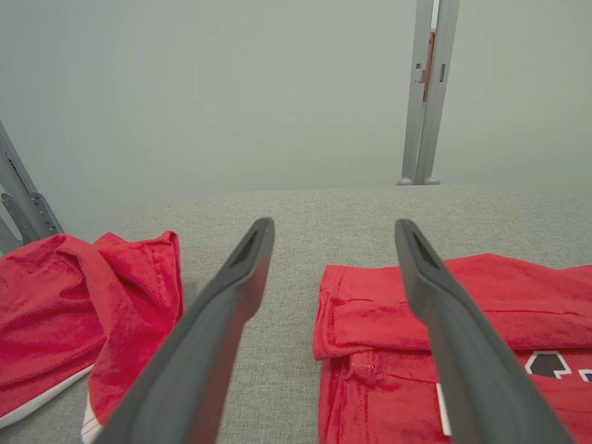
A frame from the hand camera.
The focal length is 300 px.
- From the camera, how far is the surface at (306, 345) (mm)? Roughly is fine.
- It's 225 mm away.
- What distance separates the surface at (385, 362) from the camera (mm)? Roughly is fine.
- Maybe 190 mm.
- Distance of the surface at (60, 287) from the lens (mm)? Roughly is fine.
- Depth: 242 mm.
- i need the depth for the surface at (99, 358)
Answer in mm. Roughly is fine.
- Depth: 207 mm.
- hey which is further back, the surface at (41, 227) or the surface at (264, 159)
- The surface at (41, 227) is further.
- How far does the surface at (92, 142) lie from the point of view of this shot (mm)? Roughly is fine.
- 755 mm.
- Could you tell me how far apart the surface at (306, 345) and the surface at (264, 159) really are (mm)? Roughly is fine.
- Roughly 576 mm in a straight line.
